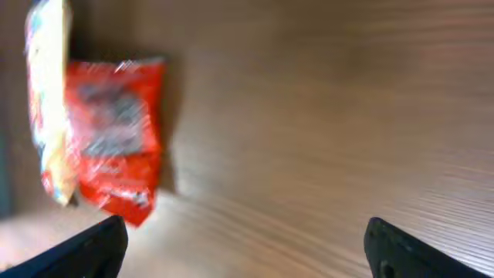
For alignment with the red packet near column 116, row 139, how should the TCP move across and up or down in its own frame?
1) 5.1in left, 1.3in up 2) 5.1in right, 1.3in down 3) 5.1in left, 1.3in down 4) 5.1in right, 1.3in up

3

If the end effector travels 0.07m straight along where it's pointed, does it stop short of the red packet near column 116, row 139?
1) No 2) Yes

2

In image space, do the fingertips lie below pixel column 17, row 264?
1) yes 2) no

2

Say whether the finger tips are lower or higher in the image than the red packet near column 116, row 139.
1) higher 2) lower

2

